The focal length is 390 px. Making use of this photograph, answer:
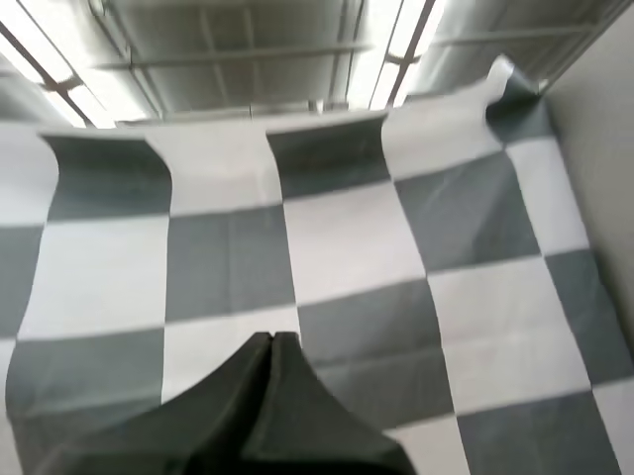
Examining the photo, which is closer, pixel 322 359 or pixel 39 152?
pixel 322 359

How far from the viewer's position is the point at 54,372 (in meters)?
0.406

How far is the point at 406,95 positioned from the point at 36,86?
1.978m

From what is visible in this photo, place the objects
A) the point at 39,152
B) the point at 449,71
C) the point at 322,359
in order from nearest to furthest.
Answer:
the point at 322,359 → the point at 39,152 → the point at 449,71

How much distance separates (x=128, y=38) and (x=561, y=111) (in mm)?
1926

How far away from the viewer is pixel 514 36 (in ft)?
6.704

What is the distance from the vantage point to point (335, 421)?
0.209 ft

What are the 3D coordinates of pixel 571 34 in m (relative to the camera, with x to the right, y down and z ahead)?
(1.377, -1.136, 2.080)

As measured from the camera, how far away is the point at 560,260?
46.1 centimetres

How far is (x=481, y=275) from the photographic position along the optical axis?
0.452m

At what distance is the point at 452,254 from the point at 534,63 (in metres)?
2.415

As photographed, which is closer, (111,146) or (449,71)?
(111,146)

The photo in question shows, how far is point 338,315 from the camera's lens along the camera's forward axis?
0.431 m

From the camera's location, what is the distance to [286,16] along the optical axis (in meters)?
1.798

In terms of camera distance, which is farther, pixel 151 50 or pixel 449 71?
pixel 449 71

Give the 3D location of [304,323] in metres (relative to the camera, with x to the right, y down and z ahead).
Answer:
(-0.016, 0.091, 0.428)

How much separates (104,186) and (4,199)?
0.115 meters

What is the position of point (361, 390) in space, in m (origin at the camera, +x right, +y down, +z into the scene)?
(0.044, 0.159, 0.407)

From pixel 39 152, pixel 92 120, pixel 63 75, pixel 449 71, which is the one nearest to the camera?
pixel 39 152

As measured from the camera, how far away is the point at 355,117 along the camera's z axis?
50.6 centimetres

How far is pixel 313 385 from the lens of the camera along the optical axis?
8.2cm

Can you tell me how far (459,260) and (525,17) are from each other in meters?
2.063

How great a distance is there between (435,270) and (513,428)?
0.189 metres
